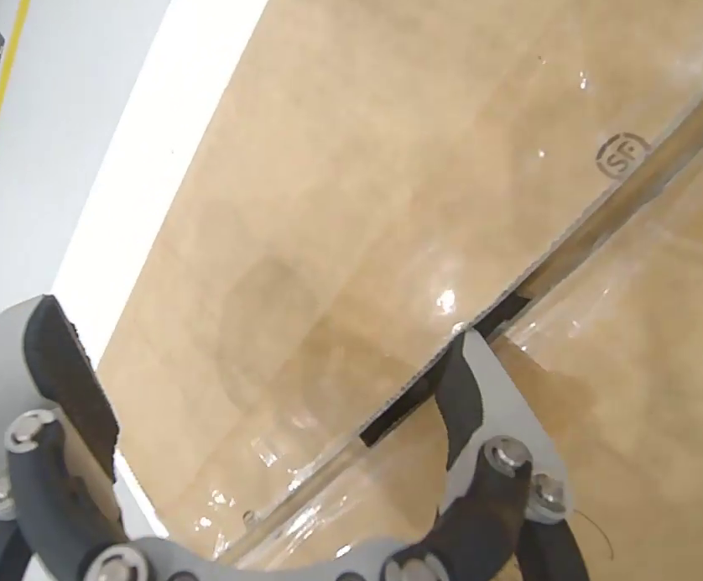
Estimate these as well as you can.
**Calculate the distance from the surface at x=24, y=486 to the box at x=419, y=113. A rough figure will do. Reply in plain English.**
I get 13 cm.

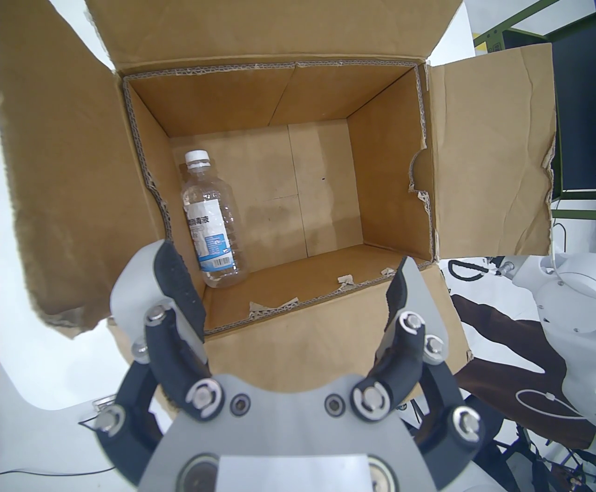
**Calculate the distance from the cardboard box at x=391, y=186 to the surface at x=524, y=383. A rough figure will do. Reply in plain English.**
I get 106 cm.

